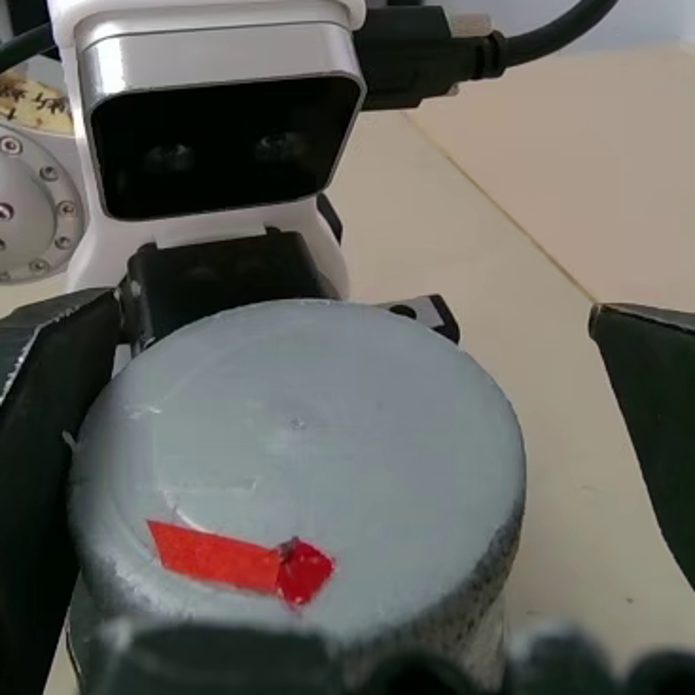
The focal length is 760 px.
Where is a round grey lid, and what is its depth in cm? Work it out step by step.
Pixel: (330, 427)
Edges: (79, 442), (523, 492)
Span in the image = √((523 - 79)² + (492 - 442)²) = 447 px
True span ≈ 4.6 cm
Distance = focal length · true span / span in the image = 760 · 4.6 / 447 = 7.8 cm
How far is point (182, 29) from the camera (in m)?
0.11
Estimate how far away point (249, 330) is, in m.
0.10
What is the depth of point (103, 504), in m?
0.07
